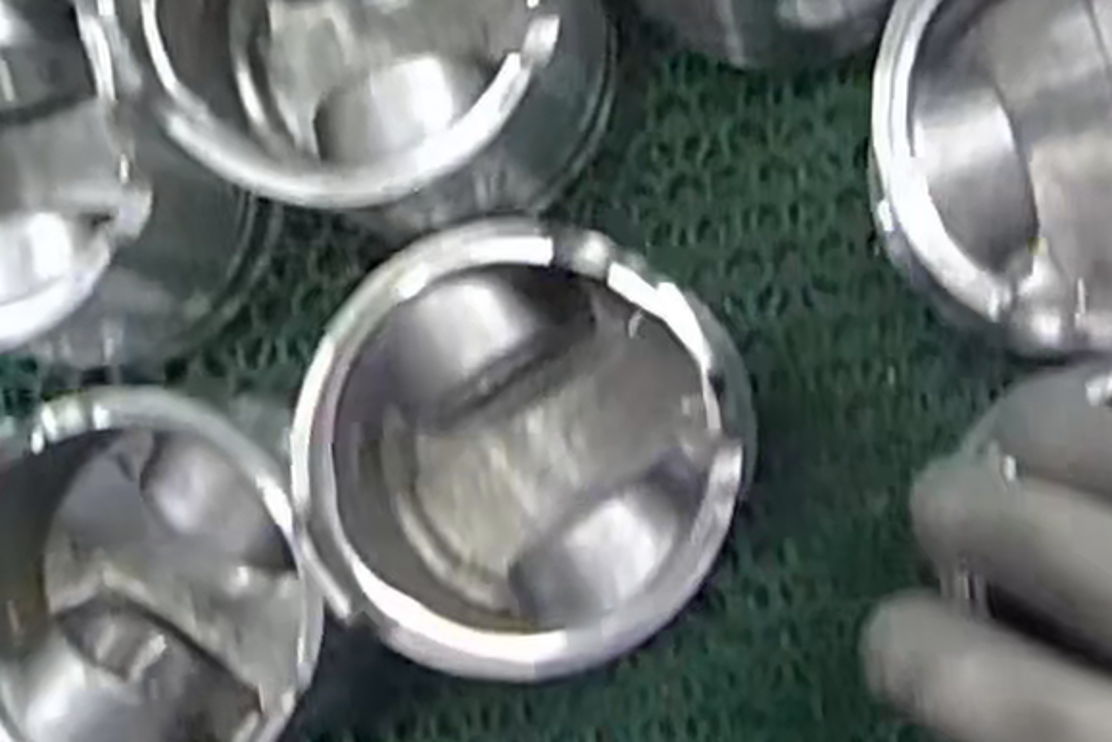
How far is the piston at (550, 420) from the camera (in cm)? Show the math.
Edges: (288, 450), (756, 450)
True span ≈ 10.9 cm
Apparent span = 756 - 288 = 468 px
Focal length ≈ 1410 px
Depth = focal length * true span / apparent span = 1410 * 10.9 / 468 = 32.8 cm
